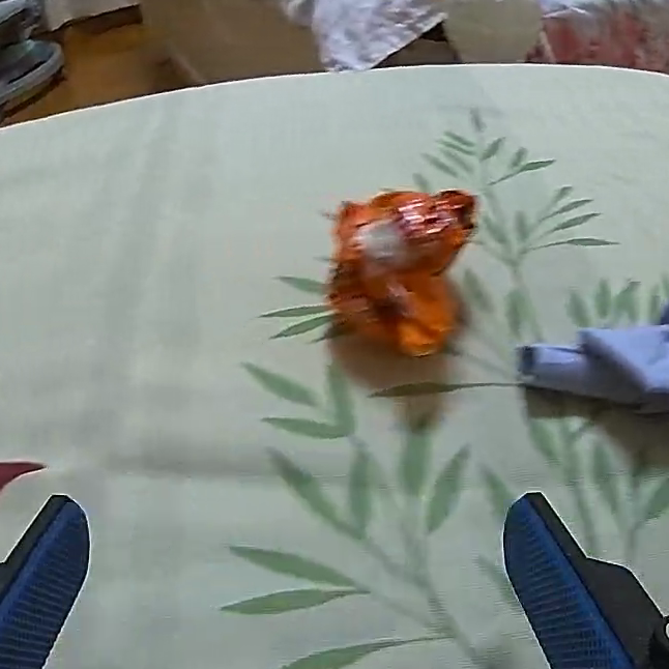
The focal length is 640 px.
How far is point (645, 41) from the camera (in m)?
0.605
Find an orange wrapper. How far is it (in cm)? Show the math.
Position in the image: (397, 242)
Edges: (385, 343), (410, 192)
Span in pixels = √((410 - 385)² + (343 - 192)²) = 153 px
Actual span ≈ 4.1 cm
Distance from the camera = focal length × actual span / span in pixels = 640 × 4.1 / 153 = 17.2 cm
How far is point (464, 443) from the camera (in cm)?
16.0
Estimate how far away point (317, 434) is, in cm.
16.7
